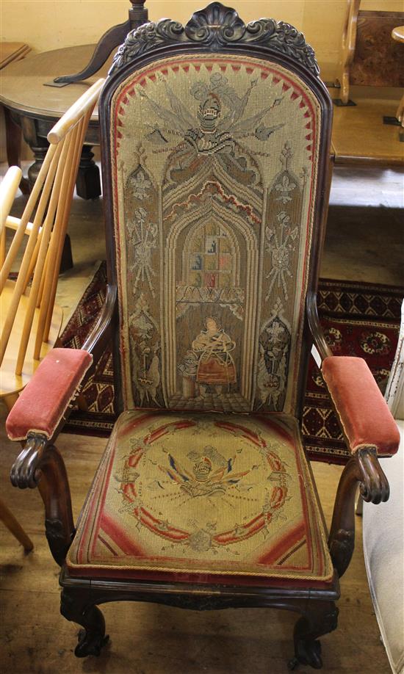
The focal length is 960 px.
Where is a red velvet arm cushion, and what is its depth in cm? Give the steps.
Location: (48, 393)
Edge pixels: (14, 439), (80, 349)
Apparent span = √((80 − 14)² + (439 − 349)²) = 112 px
Actual span ≈ 19.6 cm
Distance from the camera = focal length × actual span ÷ apparent span = 960 × 19.6 ÷ 112 = 168.0 cm
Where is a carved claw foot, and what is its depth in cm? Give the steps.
Location: (84, 618)
Edge pixels: (71, 588), (97, 655)
Apparent span = √((97 − 71)² + (655 − 588)²) = 72 px
Actual span ≈ 13.4 cm
Distance from the camera = focal length × actual span ÷ apparent span = 960 × 13.4 ÷ 72 = 178.7 cm
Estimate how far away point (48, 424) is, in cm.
161.6
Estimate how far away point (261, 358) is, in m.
1.931
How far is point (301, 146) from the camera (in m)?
1.761
